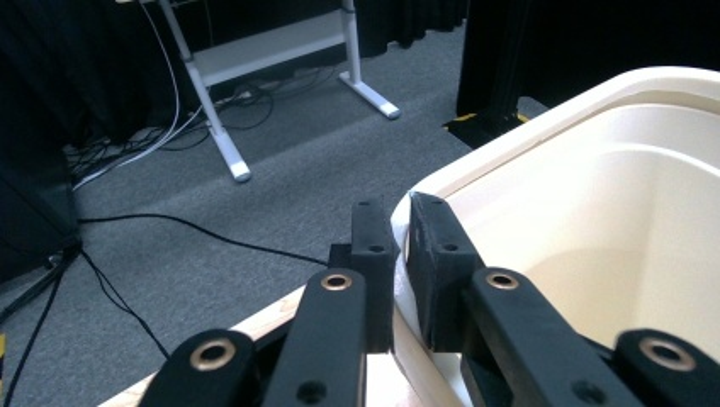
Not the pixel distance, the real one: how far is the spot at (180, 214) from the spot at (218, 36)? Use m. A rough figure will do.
About 0.8 m, straight-line.
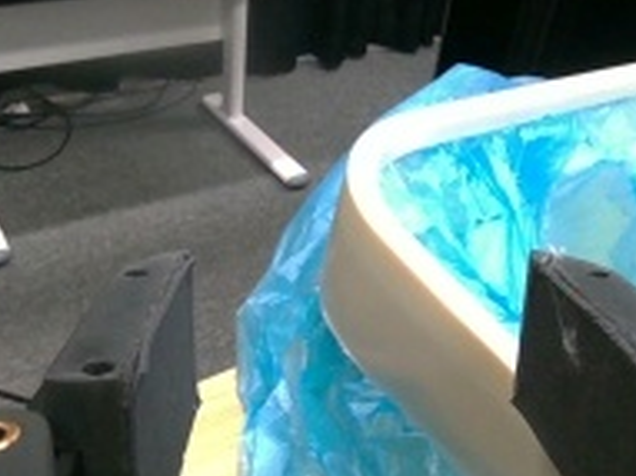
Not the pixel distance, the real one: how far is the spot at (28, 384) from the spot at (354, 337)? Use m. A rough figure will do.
About 1.2 m, straight-line.
